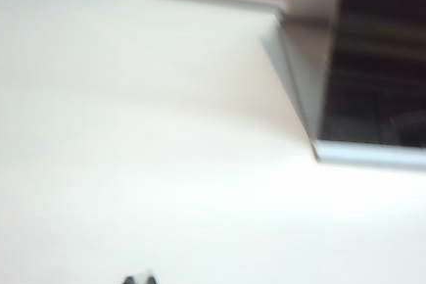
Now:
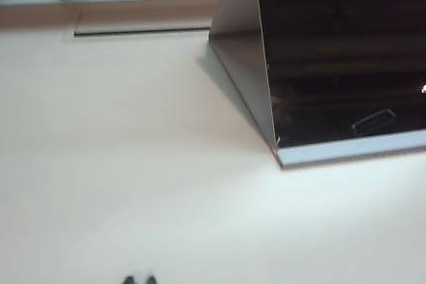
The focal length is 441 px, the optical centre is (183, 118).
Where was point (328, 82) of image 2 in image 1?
[380, 91]
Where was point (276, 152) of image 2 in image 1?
[314, 143]
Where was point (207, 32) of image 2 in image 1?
[275, 11]
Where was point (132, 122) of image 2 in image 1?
[192, 88]
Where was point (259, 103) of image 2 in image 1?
[310, 94]
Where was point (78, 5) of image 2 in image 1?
out of view
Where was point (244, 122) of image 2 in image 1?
[292, 109]
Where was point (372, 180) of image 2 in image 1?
[396, 188]
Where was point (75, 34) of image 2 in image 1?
out of view
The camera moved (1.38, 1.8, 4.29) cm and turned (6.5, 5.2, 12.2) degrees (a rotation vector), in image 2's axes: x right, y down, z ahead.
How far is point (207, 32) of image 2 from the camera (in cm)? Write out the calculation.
Match in image 1: (275, 11)
Lens distortion: small
Without the rotation = (275, 11) rotated by (-6.5, -5.2, -12.2) degrees = (214, 51)
Parallax in y = 51 − 32 = 19 px
Pixels from centre = 51 − 118 = -67 px
Depth = (focal length × move down − pixels from centre × move ahead) / parallax = (441 × 1.8 − (-67) × 4.29) / 19 = (793.8 − (-287.43)) / 19 = 1081.23 / 19 = 56.9 cm
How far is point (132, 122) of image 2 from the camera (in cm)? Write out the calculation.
Match in image 1: (192, 88)
Lens distortion: small
Without the rotation = (192, 88) rotated by (-6.5, -5.2, -12.2) degrees = (151, 141)
Parallax in x = 151 − 132 = 19 px
Pixels from centre = 151 − 183 = -32 px
Depth = (focal length × move right − pixels from centre × move ahead) / parallax = (441 × 1.38 − (-32) × 4.29) / 19 = (608.58 − (-137.28)) / 19 = 745.86 / 19 = 39.3 cm
